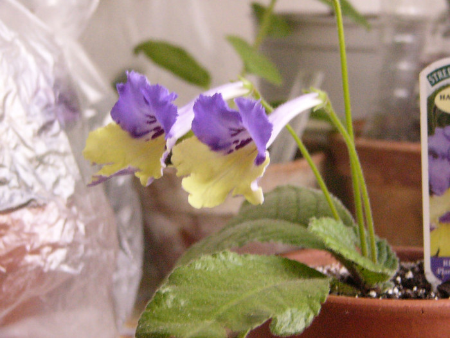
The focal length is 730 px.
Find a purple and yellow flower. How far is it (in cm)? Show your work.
Location: (142, 129)
Opposite edges: (89, 183), (240, 82)
Size in the image = sqrt((240 - 89)**2 + (183 - 82)**2) = 182 px
True size ~ 6.4 cm
Distance from the camera = focal length * true size / size in the image = 730 * 6.4 / 182 = 25.7 cm
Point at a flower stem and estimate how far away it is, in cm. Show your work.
Location: (354, 178)
Opposite edges: (330, 104), (367, 256)
Size in the image = sqrt((367 - 330)**2 + (256 - 104)**2) = 156 px
True size ~ 6.1 cm
Distance from the camera = focal length * true size / size in the image = 730 * 6.1 / 156 = 28.5 cm
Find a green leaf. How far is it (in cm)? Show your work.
Location: (272, 221)
Opposite edges: (180, 259), (339, 202)
Size in the image = sqrt((339 - 180)**2 + (259 - 202)**2) = 169 px
True size ~ 7.3 cm
Distance from the camera = focal length * true size / size in the image = 730 * 7.3 / 169 = 31.5 cm
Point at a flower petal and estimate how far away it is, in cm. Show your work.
Location: (218, 172)
Opposite edges: (171, 161), (261, 189)
Size in the image = sqrt((261 - 171)**2 + (189 - 161)**2) = 94 px
True size ~ 3.1 cm
Distance from the camera = focal length * true size / size in the image = 730 * 3.1 / 94 = 24.1 cm
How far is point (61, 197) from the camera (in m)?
0.35
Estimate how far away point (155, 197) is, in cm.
45.6
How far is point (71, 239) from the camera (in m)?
0.34
